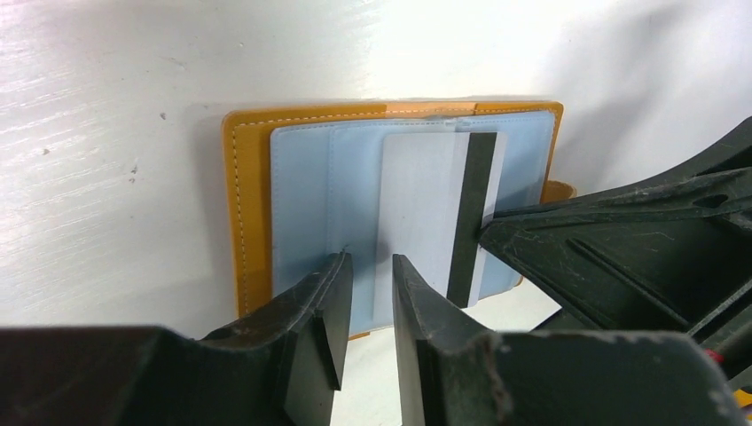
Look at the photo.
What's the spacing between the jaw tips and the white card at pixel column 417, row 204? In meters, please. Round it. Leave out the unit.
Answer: 0.03
